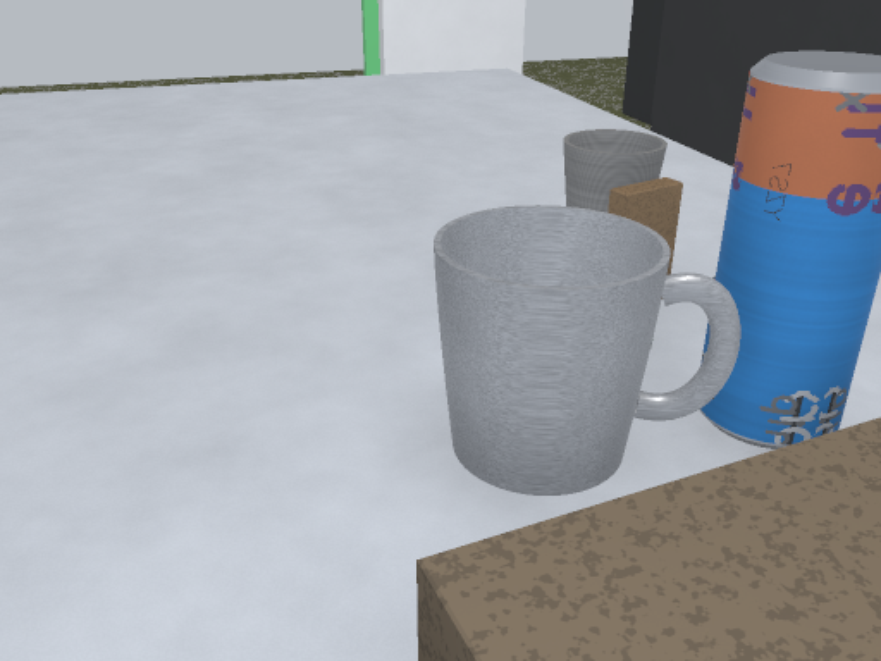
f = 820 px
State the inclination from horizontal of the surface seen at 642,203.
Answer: 90 degrees.
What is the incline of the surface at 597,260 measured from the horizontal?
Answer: 86 degrees.
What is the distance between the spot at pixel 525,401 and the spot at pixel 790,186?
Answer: 4.2in.
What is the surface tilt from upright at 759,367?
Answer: 0 degrees.
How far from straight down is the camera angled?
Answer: 63 degrees.
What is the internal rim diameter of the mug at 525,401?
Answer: 2.8in.
